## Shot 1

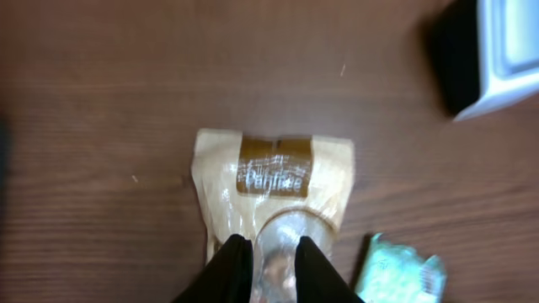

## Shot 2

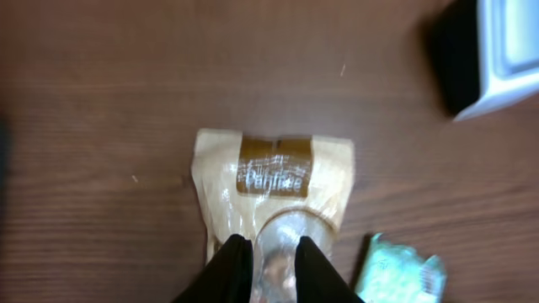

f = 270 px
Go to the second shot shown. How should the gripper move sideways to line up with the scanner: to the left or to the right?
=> right
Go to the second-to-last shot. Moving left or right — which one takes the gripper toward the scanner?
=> right
